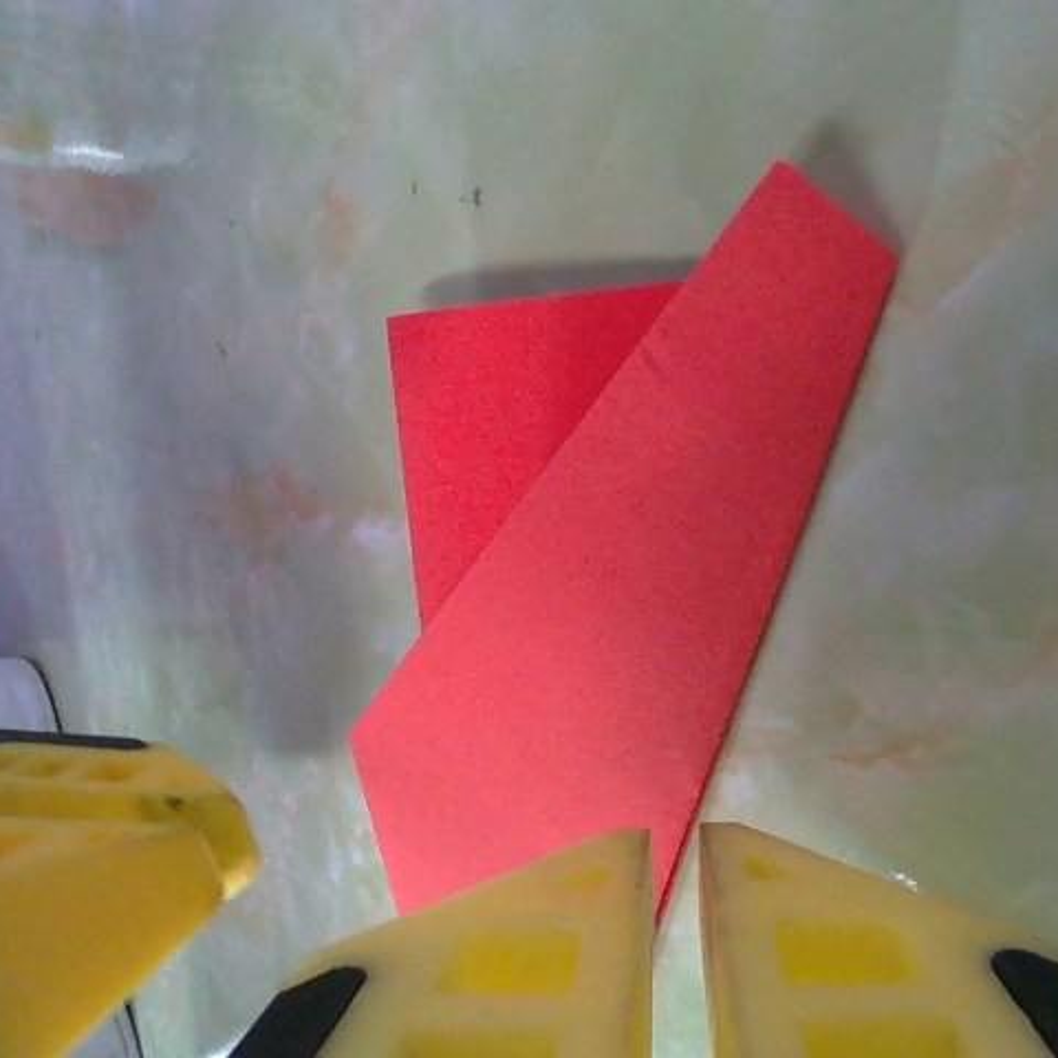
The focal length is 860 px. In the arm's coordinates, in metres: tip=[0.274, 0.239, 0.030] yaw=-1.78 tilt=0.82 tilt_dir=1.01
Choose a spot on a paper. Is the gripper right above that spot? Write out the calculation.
Paper: pixel (556, 715)
Spot straight below the gripper: (775, 807)
Offset right in the image ≈ -0.026 m
Offset up in the image ≈ 0.009 m
Image right, in the arm's axes = (cos(yaw), sin(yaw)) = (cos(-1.78), sin(-1.78)) = (-0.208, -0.978)
Image up, in the arm's axes = (-sin(yaw), cos(yaw)) = (0.978, -0.208)
Move = offset right * image right + offset up * image up = -0.026 * (-0.208, -0.978) + 0.009 * (0.978, -0.208) = (0.014, 0.024) m
Target = tip + move = (0.274, 0.239) + (0.014, 0.024) = (0.288, 0.263) m
Length of the move = sqrt(0.014^2 + 0.024^2) = 0.028 m
Lined up (within 0.02 m)? 0.028 >= 0.02, so no
